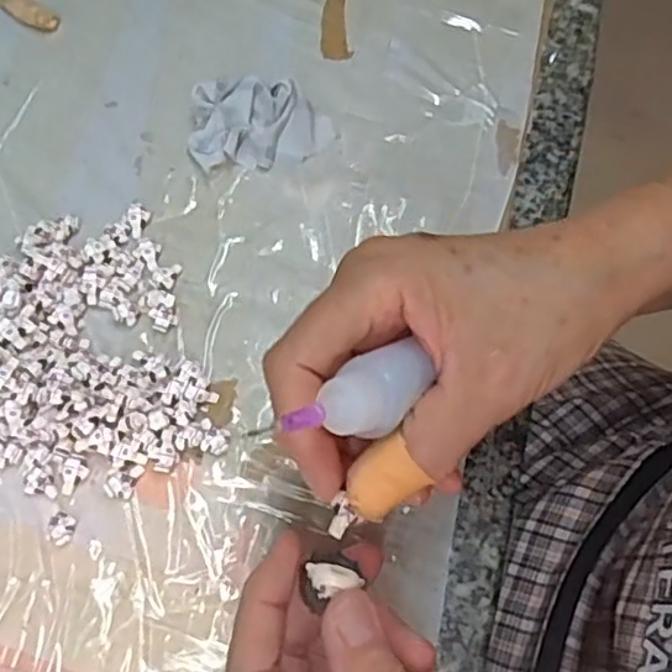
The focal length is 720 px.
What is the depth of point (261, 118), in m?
0.34
